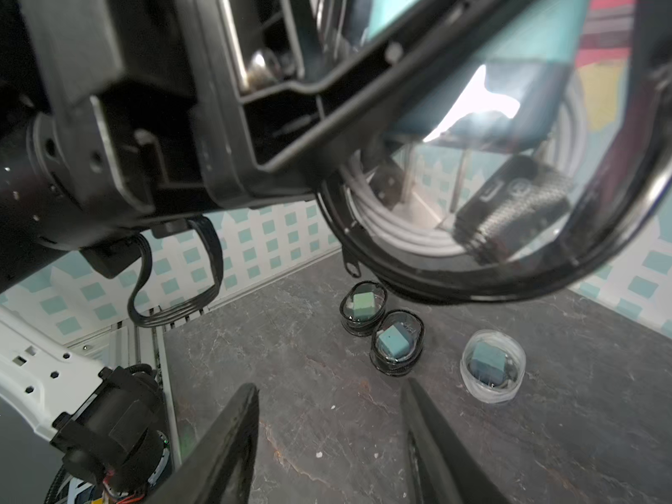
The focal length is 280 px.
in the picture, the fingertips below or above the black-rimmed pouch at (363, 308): Below
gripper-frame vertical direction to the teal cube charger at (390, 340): Down
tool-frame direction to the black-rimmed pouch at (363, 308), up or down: Down
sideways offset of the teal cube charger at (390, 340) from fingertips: 4.2 inches right
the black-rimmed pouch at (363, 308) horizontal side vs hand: Right
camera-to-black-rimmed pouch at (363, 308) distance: 20.4 inches
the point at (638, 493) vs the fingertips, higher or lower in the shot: Lower
